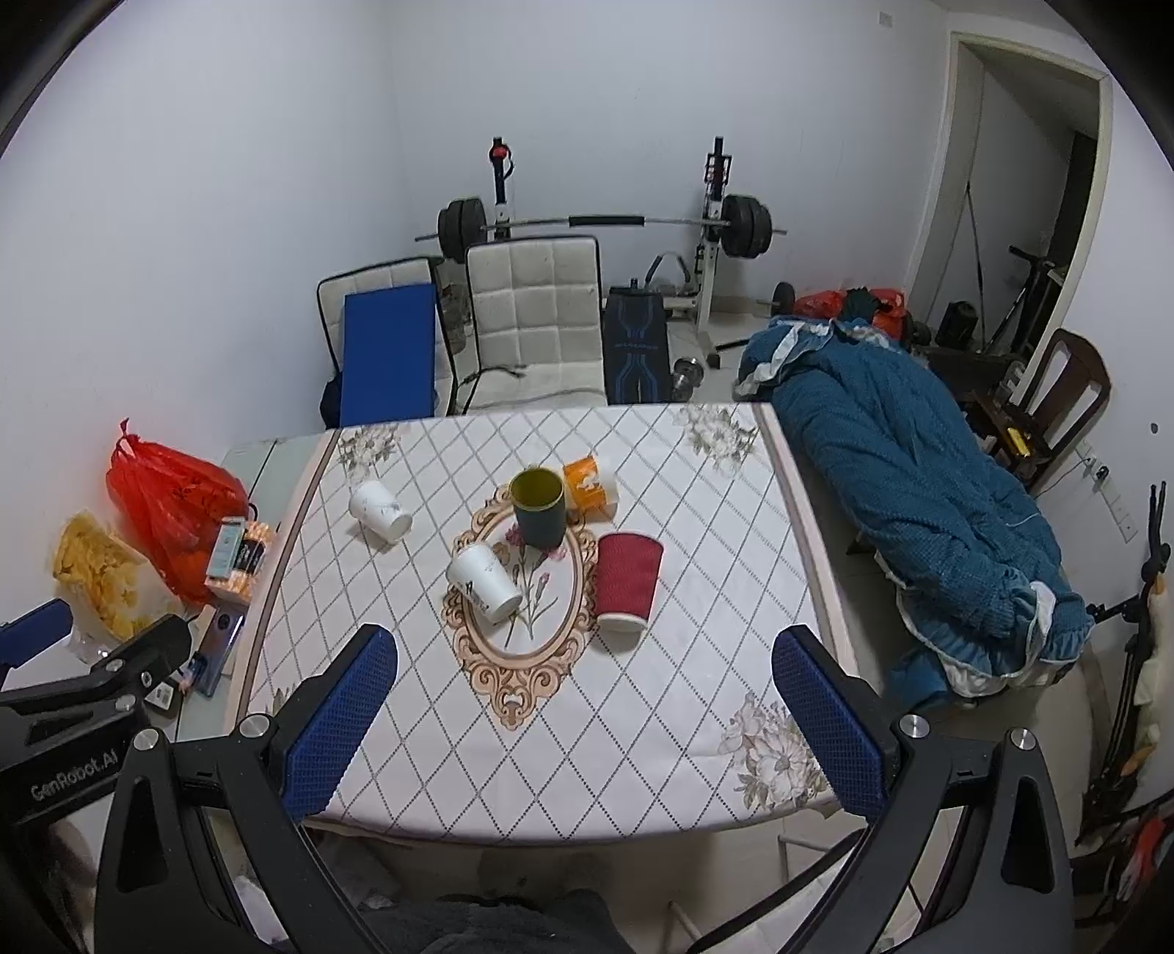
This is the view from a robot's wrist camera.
Input: Check the length of the dark cup @ x=540, y=508. Round it.
Output: 5 inches
Input: Tell me how far it is between the white cup @ x=485, y=584 and the red cup @ x=626, y=582.
(1) 9 inches (2) 3 inches (3) 7 inches (4) 5 inches
Output: 3
Input: ok so the red cup @ x=626, y=582 and the orange cup @ x=591, y=481, which one is further away from the camera in this shot
(1) the red cup (2) the orange cup
Output: 2
Input: Is the width of the dark cup @ x=540, y=508 above 1 inch?
(1) No (2) Yes
Output: 2
Input: Is it the blue quilt @ x=918, y=500 or the white cup @ x=485, y=584 that's farther from the camera?
(1) the blue quilt (2) the white cup
Output: 1
Input: Along the viewing direction, how far away is the barbell rack @ x=602, y=221?
(1) 47 inches (2) 68 inches
Output: 2
Input: What is the Euclidean distance between the blue quilt @ x=918, y=500 and the barbell rack @ x=602, y=221?
(1) 96 inches (2) 65 inches
Output: 2
